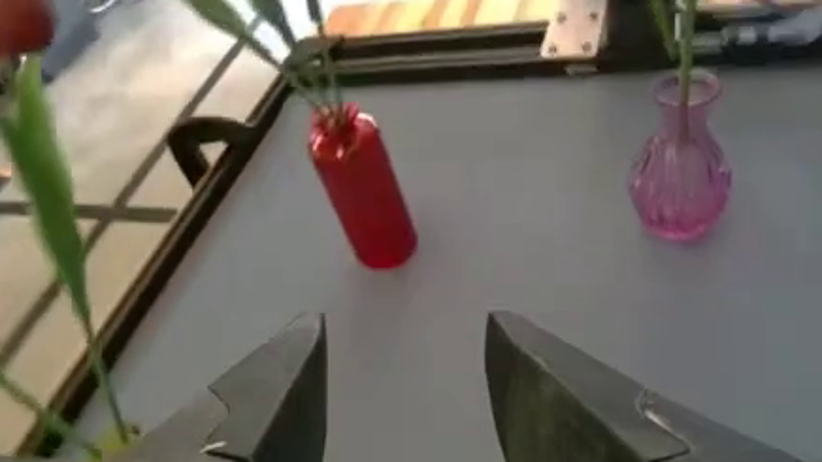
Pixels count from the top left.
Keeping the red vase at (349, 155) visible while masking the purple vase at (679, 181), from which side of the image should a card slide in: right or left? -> right
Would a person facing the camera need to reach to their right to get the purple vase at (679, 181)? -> no
